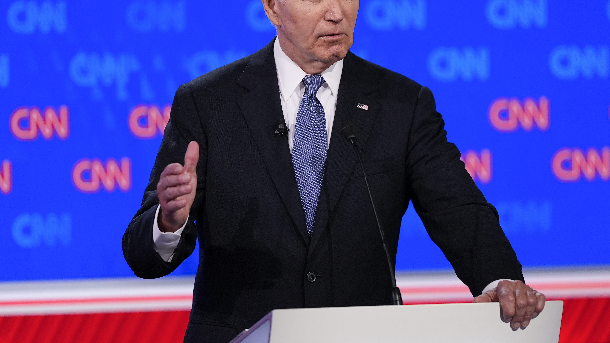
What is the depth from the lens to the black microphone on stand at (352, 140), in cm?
1321.4
